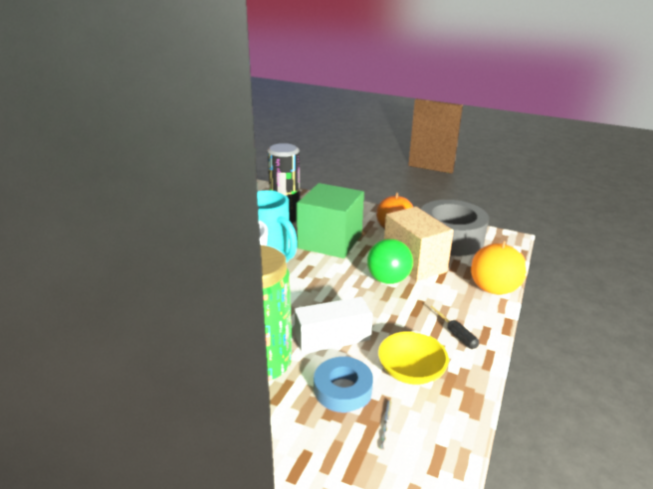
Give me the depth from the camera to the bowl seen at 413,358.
63.4 centimeters.

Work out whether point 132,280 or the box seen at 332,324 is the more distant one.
The box seen at 332,324.

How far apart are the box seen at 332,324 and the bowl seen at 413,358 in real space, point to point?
10.6 centimeters.

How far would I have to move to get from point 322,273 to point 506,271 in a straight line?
26.8 centimeters.

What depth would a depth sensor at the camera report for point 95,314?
25.6 centimeters.

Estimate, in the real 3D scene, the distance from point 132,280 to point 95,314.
2.7 centimeters.

